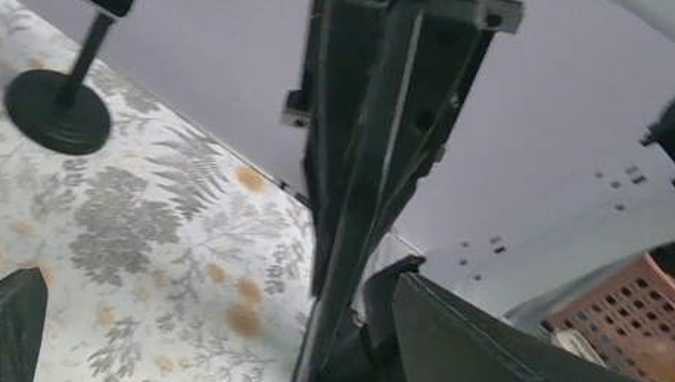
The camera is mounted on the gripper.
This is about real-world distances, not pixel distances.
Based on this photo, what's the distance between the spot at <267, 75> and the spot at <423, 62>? 594 millimeters
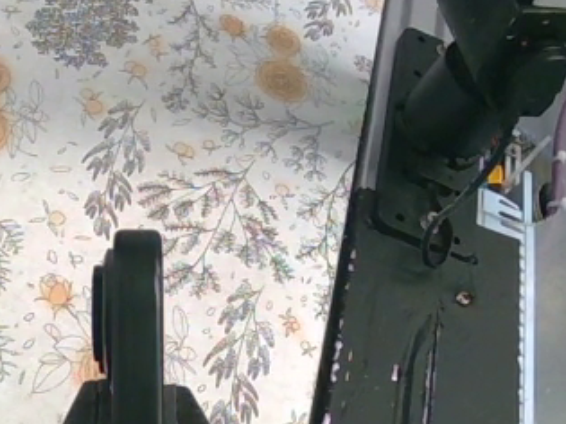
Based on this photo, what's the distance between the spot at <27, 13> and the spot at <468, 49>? 277 millimeters
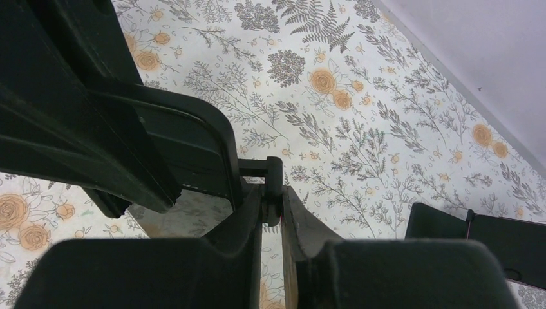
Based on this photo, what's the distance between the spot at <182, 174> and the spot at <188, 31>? 335 millimeters
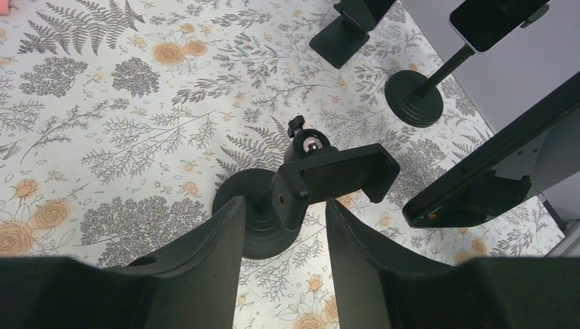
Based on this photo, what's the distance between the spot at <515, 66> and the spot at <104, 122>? 711 millimeters
